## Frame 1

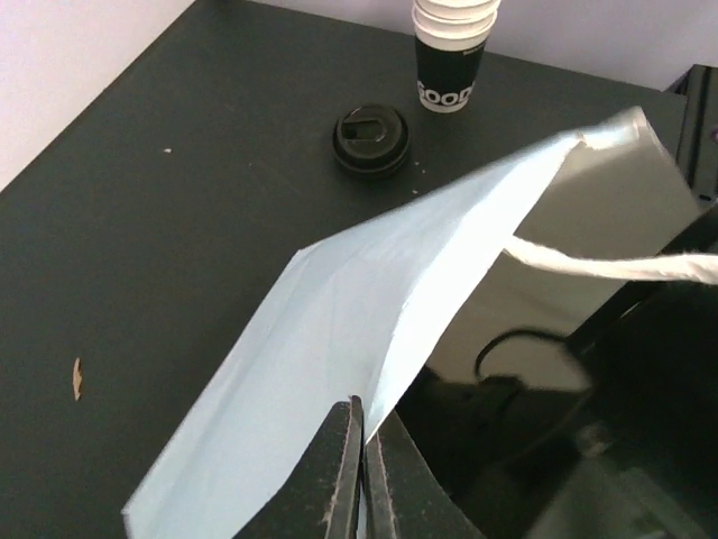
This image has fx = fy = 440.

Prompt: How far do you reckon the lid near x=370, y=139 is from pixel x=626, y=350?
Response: Approximately 0.391 metres.

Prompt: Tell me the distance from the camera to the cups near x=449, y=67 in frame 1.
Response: That's 0.478 metres.

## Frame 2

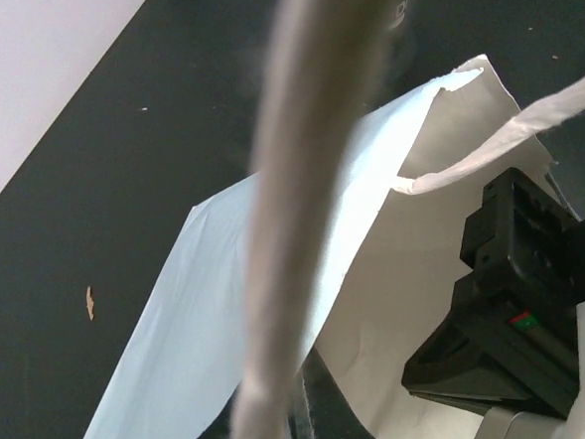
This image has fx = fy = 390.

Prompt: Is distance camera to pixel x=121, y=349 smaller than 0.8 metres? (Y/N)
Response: Y

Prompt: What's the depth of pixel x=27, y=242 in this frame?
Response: Roughly 0.483 metres.

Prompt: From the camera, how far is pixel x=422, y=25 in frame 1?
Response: Roughly 0.449 metres from the viewpoint.

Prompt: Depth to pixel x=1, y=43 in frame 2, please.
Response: Close to 0.528 metres.

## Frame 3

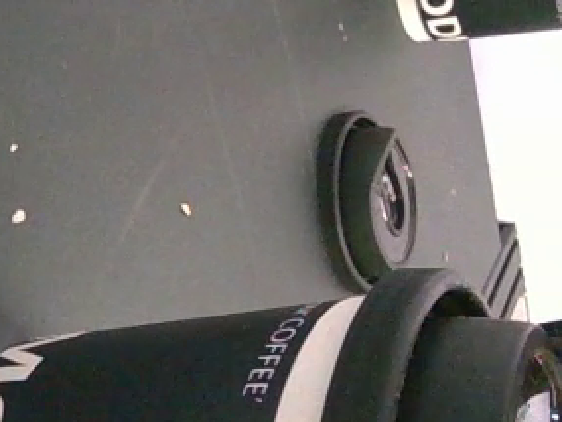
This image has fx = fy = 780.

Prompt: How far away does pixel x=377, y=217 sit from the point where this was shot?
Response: Estimated at 0.365 metres.

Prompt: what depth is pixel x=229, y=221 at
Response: Approximately 0.282 metres.

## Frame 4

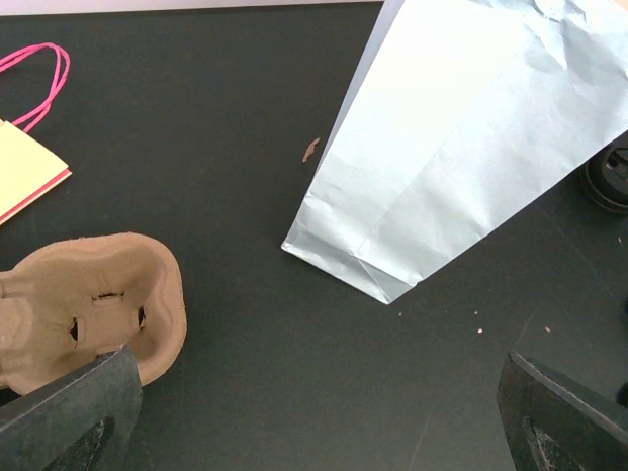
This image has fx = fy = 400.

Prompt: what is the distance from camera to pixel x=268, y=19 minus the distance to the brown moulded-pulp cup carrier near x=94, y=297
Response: 0.235 metres behind.

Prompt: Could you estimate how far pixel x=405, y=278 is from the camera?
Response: The camera is 0.315 metres from pixel x=405, y=278.

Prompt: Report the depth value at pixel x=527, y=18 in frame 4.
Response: It's 0.159 metres away.

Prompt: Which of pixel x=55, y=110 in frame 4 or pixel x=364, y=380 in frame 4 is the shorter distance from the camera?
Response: That would be pixel x=364, y=380 in frame 4.

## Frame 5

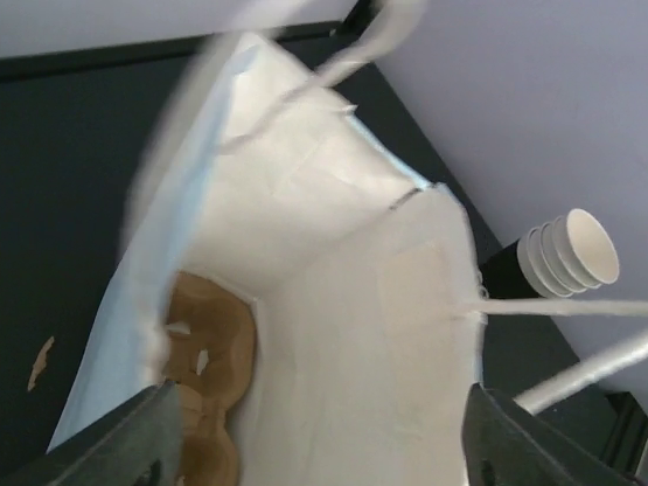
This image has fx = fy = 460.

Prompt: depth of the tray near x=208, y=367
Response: 0.360 metres, roughly.

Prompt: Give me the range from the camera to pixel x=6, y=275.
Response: Close to 0.338 metres.

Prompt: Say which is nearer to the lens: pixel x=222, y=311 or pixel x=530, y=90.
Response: Looks like pixel x=222, y=311.

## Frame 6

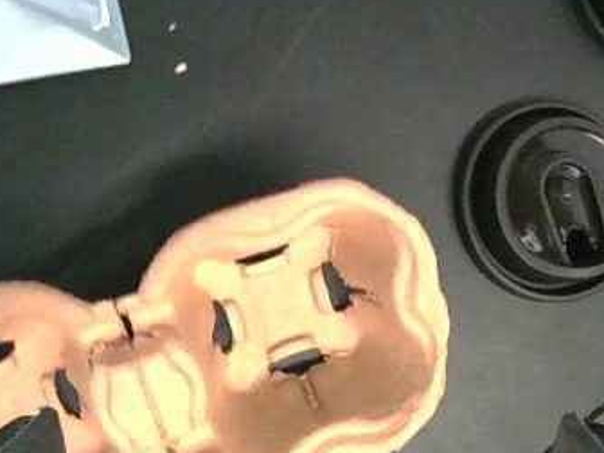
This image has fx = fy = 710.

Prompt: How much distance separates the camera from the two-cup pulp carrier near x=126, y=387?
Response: It's roughly 0.235 metres from the lens.

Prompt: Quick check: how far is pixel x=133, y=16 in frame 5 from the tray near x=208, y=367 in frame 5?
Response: Around 0.365 metres, point to point.

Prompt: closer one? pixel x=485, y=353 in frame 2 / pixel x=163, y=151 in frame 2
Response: It's pixel x=485, y=353 in frame 2.

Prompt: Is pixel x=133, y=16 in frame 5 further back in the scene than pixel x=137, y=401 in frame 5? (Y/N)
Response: Y

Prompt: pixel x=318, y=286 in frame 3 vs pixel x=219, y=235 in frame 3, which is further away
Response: Pixel x=318, y=286 in frame 3 sits farther back.

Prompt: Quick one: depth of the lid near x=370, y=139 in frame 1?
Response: I'd estimate 0.470 metres.

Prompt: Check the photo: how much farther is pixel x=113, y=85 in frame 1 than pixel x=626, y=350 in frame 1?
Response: 0.485 metres, approximately.

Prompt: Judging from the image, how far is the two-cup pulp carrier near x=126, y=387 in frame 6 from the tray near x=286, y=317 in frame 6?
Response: Just about 0.076 metres.

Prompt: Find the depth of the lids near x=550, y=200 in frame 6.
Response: Roughly 0.303 metres from the viewpoint.

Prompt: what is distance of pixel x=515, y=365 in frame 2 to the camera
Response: The depth is 0.125 metres.

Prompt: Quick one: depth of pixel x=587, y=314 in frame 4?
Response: That's 0.401 metres.

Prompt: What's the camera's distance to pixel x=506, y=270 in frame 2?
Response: Estimated at 0.112 metres.

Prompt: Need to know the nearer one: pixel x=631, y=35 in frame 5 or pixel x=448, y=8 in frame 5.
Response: Pixel x=631, y=35 in frame 5.

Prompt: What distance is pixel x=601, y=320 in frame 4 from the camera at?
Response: Close to 0.402 metres.

